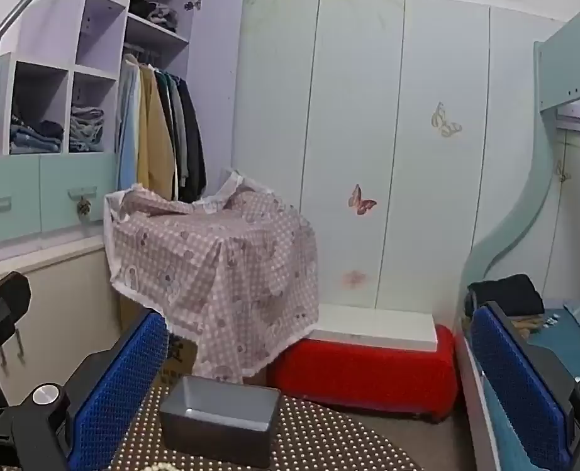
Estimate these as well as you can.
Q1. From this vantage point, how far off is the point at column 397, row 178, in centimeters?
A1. Close to 166.4 centimeters.

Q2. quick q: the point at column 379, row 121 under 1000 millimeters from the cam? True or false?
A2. false

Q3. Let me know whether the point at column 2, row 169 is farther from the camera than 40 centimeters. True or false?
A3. true

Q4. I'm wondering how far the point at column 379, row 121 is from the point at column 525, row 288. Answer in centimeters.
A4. Roughly 96.8 centimeters in a straight line.

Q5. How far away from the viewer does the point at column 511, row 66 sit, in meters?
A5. About 1.414 meters.

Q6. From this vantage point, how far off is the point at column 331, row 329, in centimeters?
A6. Looks like 156.8 centimeters.

